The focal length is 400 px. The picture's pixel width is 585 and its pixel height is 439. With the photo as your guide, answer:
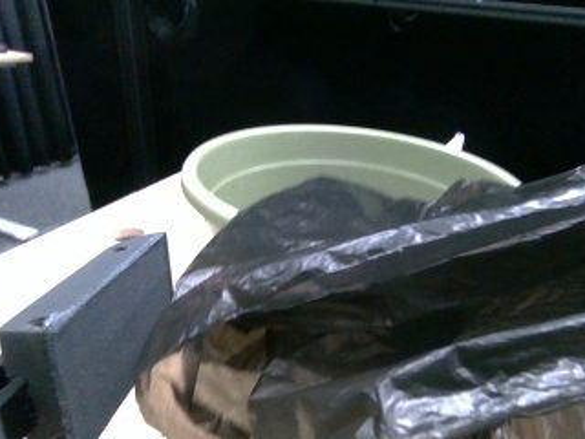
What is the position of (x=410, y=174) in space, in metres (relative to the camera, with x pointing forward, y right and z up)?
(0.335, 0.102, 0.039)

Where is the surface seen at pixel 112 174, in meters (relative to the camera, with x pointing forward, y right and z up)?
(1.708, -0.736, 0.185)

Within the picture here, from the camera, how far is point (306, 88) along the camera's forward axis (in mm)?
1483

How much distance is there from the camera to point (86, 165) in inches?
63.01

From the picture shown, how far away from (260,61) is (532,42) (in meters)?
0.93

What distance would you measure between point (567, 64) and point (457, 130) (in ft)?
1.19

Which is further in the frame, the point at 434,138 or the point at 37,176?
the point at 37,176

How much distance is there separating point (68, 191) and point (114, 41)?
1011mm

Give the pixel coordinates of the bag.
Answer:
[454,302]

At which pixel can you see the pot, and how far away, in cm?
(308, 160), 34.9 cm

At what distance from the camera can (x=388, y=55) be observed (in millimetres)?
1310

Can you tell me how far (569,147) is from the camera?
1.19 meters

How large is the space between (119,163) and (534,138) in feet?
5.19

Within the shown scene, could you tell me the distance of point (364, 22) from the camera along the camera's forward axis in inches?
51.14

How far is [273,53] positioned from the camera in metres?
1.48

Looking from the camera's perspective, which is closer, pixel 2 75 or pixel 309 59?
pixel 309 59

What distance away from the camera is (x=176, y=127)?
5.914 feet

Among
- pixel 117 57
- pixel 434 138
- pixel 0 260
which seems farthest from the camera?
pixel 117 57

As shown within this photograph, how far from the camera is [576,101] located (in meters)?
1.13
